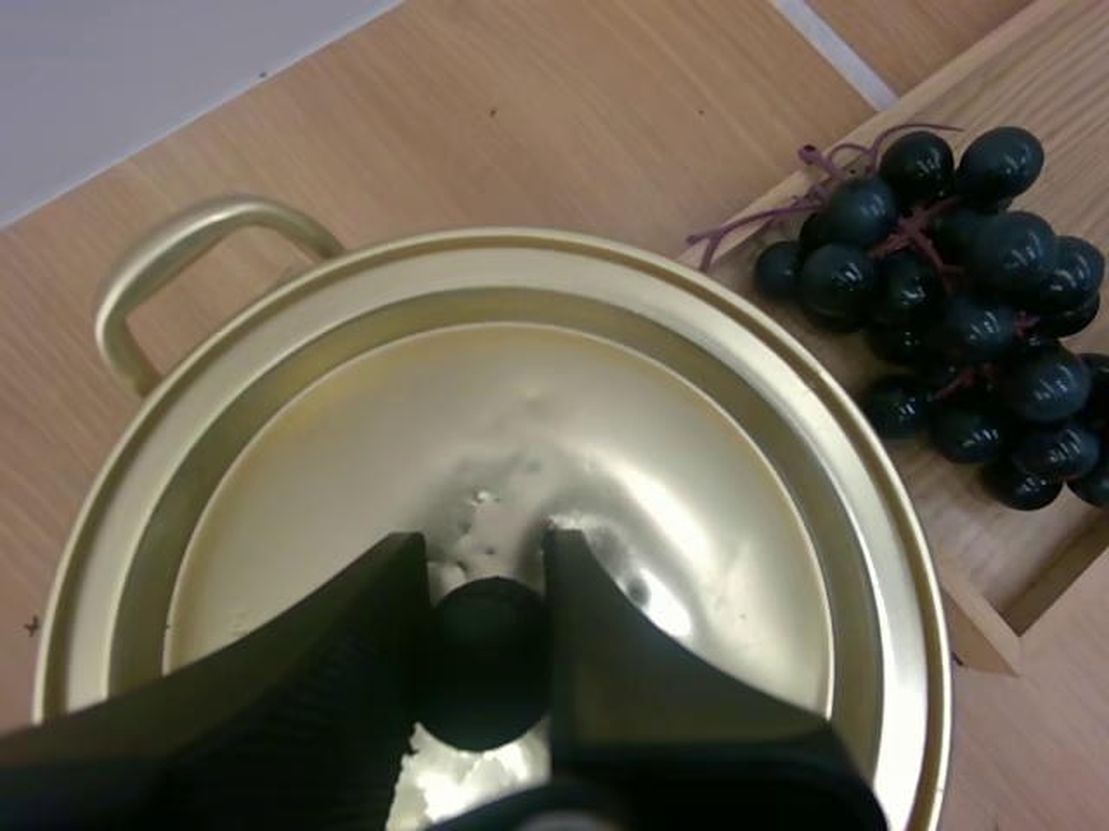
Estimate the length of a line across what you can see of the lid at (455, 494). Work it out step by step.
Physical size ≈ 16.0 cm
Edge pixels: (117, 450), (926, 556)
Apparent size = √((926 - 117)² + (556 - 450)²) = 816 px
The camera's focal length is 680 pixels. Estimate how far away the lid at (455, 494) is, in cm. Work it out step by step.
Distance from the camera = focal length × physical size / apparent size = 680 × 16.0 / 816 = 13.3 cm
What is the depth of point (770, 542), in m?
0.143
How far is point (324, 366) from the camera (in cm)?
14.1
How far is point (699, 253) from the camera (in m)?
0.212
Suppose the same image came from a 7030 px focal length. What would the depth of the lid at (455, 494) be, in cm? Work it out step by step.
Distance from the camera = focal length × physical size / apparent size = 7030 × 16.0 / 816 = 137.8 cm
